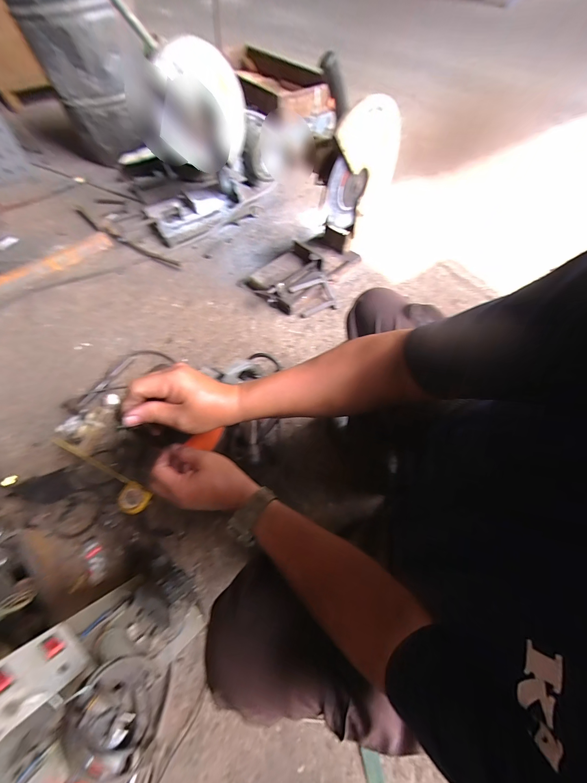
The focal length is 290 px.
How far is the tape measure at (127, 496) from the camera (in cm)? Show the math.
Edge pixels: (56, 437), (145, 509)
Real size ≈ 33.2 cm
Size in the image = sqrt((145 - 56)^2 + (509 - 437)^2) = 114 px
Depth = focal length * real size / size in the image = 290 * 33.2 / 114 = 84.5 cm
